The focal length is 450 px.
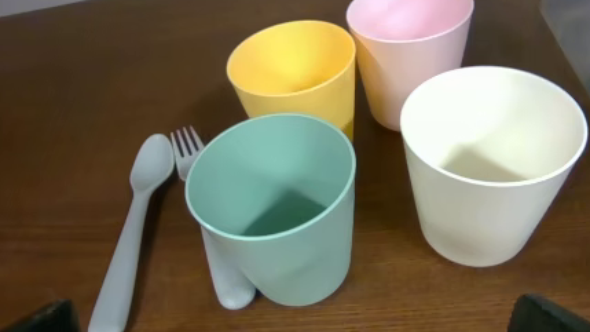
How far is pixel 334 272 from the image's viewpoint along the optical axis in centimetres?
22.7

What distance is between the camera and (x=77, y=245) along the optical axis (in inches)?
12.07

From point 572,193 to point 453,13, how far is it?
13.1 cm

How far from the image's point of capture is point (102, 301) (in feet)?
0.862

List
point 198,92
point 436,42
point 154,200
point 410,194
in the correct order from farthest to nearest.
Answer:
1. point 198,92
2. point 154,200
3. point 410,194
4. point 436,42

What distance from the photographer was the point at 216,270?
0.866 ft

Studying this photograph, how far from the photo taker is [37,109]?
0.439 m

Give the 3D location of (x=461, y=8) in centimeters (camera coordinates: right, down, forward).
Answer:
(10.2, -9.6, 27.1)

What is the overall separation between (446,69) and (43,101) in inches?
15.23

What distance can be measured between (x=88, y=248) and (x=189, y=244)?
73 mm

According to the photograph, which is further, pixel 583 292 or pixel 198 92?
pixel 198 92

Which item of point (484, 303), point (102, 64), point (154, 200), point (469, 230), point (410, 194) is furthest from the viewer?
point (102, 64)

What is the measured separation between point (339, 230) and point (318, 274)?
3.1cm

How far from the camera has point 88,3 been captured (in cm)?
59.9

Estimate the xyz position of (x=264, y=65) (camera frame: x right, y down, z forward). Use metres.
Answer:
(-0.020, -0.065, 0.291)

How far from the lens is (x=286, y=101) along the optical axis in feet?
0.782

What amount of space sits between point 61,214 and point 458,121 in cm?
28.3

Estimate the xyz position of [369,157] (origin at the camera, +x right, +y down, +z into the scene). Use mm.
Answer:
(51, -6, 308)

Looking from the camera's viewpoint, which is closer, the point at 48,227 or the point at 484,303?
the point at 484,303

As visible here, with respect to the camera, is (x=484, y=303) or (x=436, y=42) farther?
(x=436, y=42)

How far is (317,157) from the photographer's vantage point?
0.762ft

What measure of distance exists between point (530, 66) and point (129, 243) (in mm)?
317

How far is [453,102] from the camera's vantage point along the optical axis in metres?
0.227
